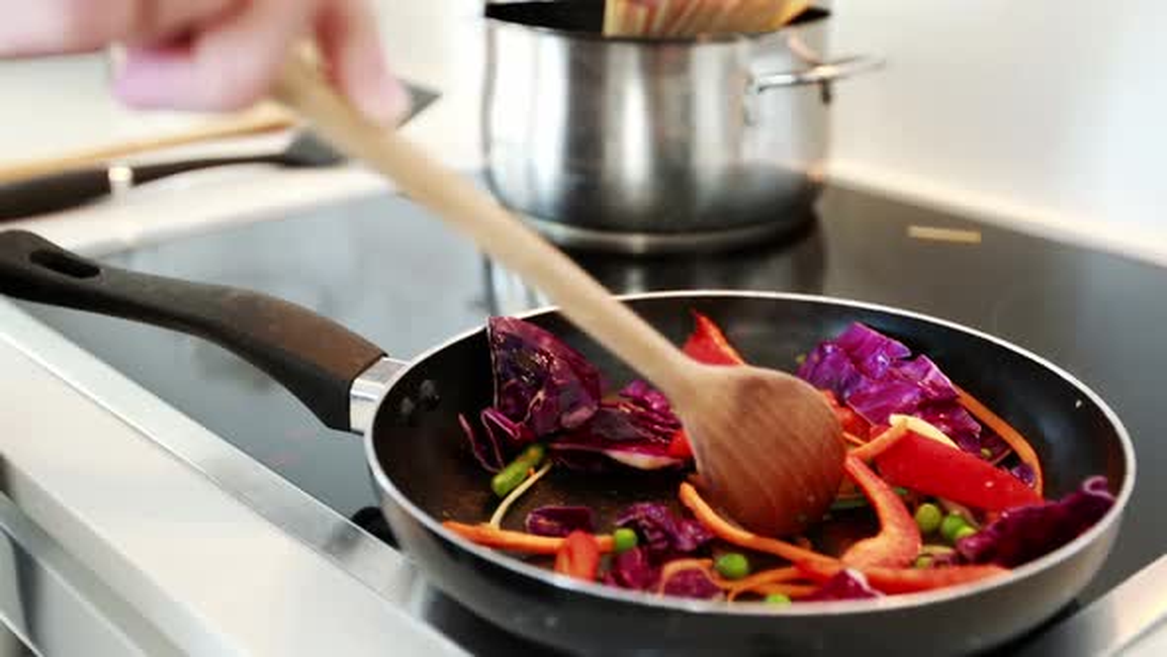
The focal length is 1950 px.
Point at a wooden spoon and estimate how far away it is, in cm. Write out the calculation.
Pixel: (717, 406)
Endpoints: (285, 70), (831, 497)
Size in pixels = √((831 − 285)² + (497 − 70)²) = 693 px
Physical size ≈ 23.4 cm
Distance from the camera = focal length × physical size ÷ size in pixels = 1950 × 23.4 ÷ 693 = 65.8 cm
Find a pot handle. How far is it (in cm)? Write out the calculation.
Pixel: (817, 74)
Endpoints: (752, 86), (883, 60)
Size in pixels = √((883 − 752)² + (86 − 60)²) = 134 px
Physical size ≈ 6.4 cm
Distance from the camera = focal length × physical size ÷ size in pixels = 1950 × 6.4 ÷ 134 = 93.1 cm
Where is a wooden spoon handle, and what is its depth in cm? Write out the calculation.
Pixel: (485, 226)
Endpoints: (283, 72), (691, 384)
Size in pixels = √((691 − 283)² + (384 − 72)²) = 514 px
Physical size ≈ 15.5 cm
Distance from the camera = focal length × physical size ÷ size in pixels = 1950 × 15.5 ÷ 514 = 58.8 cm
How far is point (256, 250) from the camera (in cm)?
98.9
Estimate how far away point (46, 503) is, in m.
0.698
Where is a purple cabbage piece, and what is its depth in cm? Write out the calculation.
Pixel: (895, 386)
Endpoints: (815, 347), (1007, 446)
Size in pixels = √((1007 − 815)² + (446 − 347)²) = 216 px
Physical size ≈ 8.1 cm
Distance from the camera = focal length × physical size ÷ size in pixels = 1950 × 8.1 ÷ 216 = 73.1 cm
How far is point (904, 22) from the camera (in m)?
1.078
